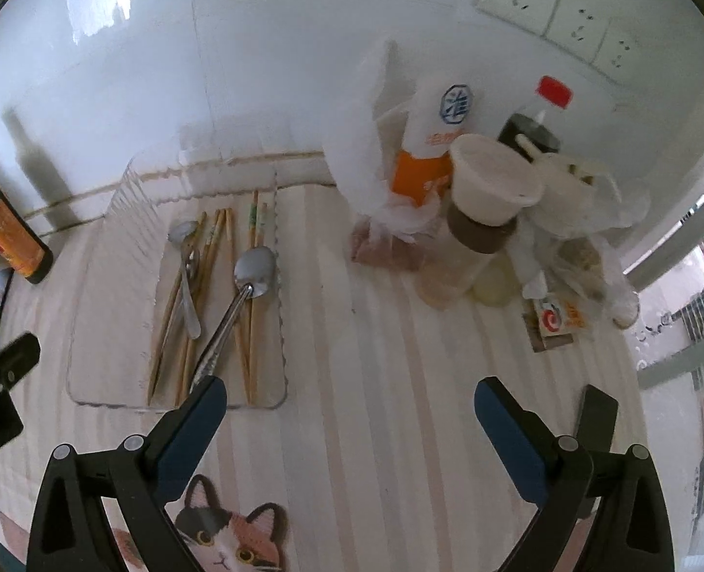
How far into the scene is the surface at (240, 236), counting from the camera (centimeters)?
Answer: Close to 30.8 cm.
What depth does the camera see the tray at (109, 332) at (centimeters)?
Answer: It's about 24.3 cm away.
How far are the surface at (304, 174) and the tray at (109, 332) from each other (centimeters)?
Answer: I'd say 28.6 cm.
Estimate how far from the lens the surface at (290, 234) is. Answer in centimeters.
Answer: It's roughly 31.5 cm from the lens.
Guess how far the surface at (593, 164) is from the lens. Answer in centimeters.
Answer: I'd estimate 16.3 cm.
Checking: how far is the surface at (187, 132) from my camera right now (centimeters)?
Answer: 25.3 cm or so.
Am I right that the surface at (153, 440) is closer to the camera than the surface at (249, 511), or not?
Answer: Yep
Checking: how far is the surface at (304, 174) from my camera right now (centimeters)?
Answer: Roughly 32.9 cm.
